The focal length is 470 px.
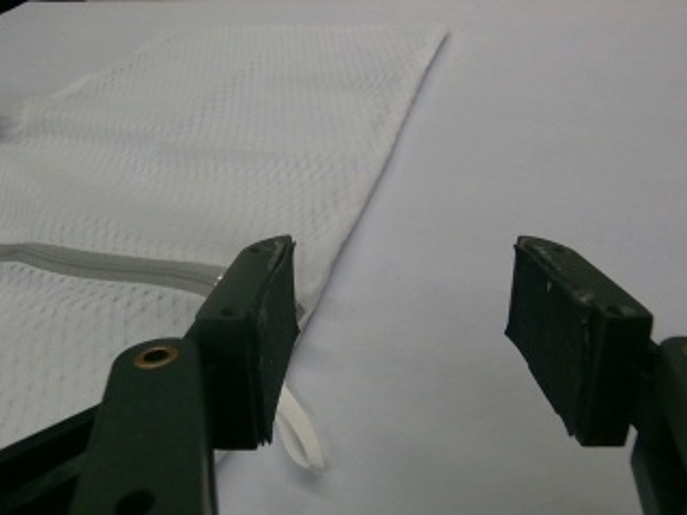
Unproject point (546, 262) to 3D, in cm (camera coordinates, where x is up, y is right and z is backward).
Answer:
(-0.1, 3.8, -8.5)

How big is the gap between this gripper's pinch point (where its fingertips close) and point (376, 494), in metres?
0.07

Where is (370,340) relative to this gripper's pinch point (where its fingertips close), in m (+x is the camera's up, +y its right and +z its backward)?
(-0.025, -0.007, -0.064)

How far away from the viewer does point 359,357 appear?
0.17 meters

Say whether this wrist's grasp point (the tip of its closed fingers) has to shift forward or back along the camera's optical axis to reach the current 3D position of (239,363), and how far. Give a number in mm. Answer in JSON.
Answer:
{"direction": "back", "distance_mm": 38}

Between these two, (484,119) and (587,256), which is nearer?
(587,256)

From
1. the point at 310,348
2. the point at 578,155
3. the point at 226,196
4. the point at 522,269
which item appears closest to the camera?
the point at 522,269

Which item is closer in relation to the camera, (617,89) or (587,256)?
(587,256)

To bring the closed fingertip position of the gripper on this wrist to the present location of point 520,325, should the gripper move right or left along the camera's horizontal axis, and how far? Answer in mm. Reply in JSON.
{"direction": "right", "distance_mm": 19}

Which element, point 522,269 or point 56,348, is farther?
point 56,348

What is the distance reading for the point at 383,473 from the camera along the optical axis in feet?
0.46

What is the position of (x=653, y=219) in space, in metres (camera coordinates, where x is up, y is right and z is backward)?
(0.016, 0.130, -0.186)

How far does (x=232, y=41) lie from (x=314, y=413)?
387mm

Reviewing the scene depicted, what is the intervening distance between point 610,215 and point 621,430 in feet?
0.48

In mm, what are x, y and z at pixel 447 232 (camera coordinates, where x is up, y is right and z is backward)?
(11, 47, -206)

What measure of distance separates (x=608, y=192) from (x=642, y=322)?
0.16 meters

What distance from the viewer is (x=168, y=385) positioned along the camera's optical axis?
0.06 meters

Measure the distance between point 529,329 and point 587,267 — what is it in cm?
1.6

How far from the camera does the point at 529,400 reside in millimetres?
145

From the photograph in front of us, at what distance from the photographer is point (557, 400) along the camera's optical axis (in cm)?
8.0

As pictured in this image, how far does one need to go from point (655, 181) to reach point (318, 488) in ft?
0.63

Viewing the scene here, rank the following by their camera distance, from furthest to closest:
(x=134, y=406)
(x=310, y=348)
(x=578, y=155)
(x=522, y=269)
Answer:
(x=578, y=155) > (x=310, y=348) > (x=522, y=269) > (x=134, y=406)

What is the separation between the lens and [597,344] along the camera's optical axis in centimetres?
6.9

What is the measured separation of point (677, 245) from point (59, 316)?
26.0 centimetres

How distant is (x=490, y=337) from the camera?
16.4cm

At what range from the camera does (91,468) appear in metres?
0.05

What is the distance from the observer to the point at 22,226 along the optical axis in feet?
0.88
